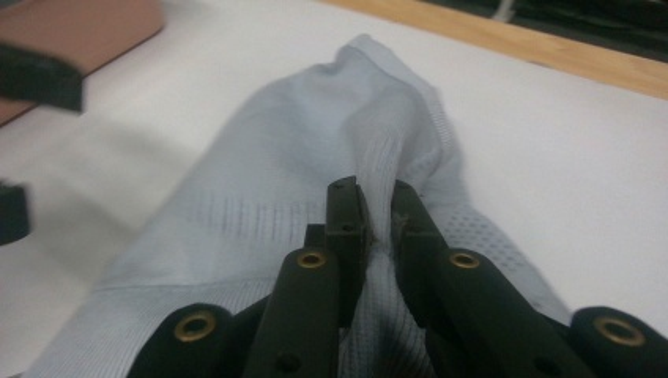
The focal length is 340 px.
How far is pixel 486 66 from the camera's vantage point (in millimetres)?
313

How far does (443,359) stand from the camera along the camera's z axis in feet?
0.204

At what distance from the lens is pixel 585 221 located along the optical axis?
0.217 metres

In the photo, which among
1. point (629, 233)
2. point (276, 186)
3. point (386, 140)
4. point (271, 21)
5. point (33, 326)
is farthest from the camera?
point (271, 21)

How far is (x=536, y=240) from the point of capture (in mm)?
210

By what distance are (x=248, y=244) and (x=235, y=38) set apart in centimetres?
27.1

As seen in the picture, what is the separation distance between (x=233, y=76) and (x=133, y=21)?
0.117 metres

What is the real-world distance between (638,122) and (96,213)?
407mm

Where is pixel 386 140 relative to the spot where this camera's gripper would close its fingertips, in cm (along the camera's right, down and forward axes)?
(1.0, -2.3, 0.7)

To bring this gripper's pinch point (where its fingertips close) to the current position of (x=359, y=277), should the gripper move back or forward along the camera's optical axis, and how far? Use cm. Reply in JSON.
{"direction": "back", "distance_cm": 3.4}

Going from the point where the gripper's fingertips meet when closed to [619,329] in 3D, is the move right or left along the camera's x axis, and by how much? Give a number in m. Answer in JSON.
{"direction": "right", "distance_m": 0.036}

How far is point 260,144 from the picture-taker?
17.7 cm

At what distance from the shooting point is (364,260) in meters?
0.082

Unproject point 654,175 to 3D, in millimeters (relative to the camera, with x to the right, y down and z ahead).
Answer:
(223, -9, 237)

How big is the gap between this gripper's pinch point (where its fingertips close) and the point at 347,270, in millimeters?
37

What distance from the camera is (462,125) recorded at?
269mm

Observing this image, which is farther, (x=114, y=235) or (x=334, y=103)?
(x=114, y=235)

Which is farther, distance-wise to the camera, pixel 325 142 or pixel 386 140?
pixel 325 142

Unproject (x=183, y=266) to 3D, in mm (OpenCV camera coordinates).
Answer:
(-66, 35, 150)

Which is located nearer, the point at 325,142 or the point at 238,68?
the point at 325,142

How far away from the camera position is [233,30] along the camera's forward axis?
35.5 centimetres

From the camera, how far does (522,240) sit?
8.26 inches

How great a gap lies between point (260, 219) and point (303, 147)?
0.042m

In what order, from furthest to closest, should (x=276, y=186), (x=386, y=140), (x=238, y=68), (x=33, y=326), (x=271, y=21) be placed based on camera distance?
(x=271, y=21) → (x=238, y=68) → (x=33, y=326) → (x=276, y=186) → (x=386, y=140)

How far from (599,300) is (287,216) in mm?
178

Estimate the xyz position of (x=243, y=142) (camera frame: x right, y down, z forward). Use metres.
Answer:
(-0.047, -0.024, 0.179)

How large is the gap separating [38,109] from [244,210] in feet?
0.840
